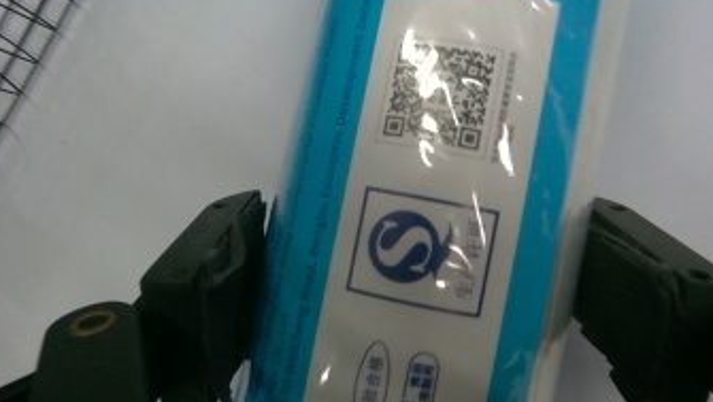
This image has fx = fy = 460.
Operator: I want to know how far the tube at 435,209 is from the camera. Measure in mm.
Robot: ~68 millimeters.
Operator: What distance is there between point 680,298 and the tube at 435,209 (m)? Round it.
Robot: ~0.04 meters.
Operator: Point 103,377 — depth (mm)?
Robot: ~55 millimeters.
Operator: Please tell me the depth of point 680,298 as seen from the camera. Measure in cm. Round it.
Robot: ~6 centimeters.
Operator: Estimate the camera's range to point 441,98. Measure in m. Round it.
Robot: ~0.07 meters.
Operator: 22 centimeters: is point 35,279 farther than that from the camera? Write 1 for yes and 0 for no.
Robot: 0
